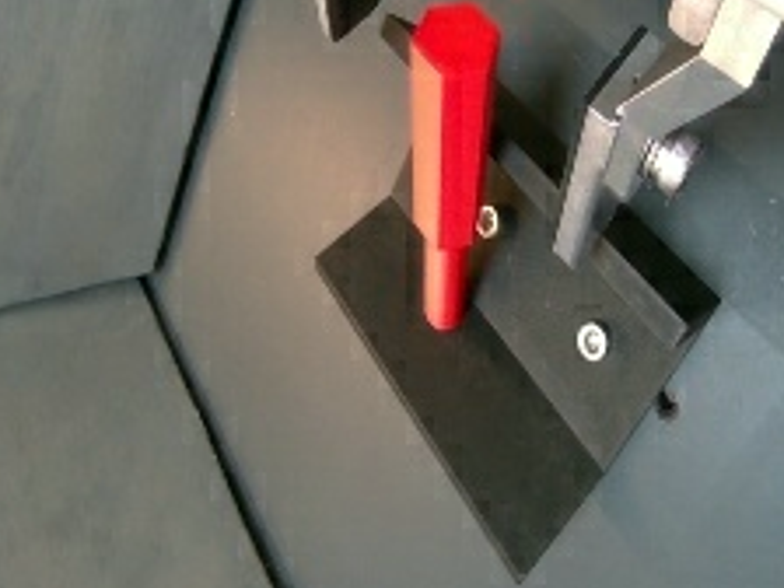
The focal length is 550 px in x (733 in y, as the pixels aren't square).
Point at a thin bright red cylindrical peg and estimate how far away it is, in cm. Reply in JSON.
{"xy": [453, 54], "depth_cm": 13.1}
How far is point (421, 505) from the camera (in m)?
0.241
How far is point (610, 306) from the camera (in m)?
0.183
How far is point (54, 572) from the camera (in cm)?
30.4
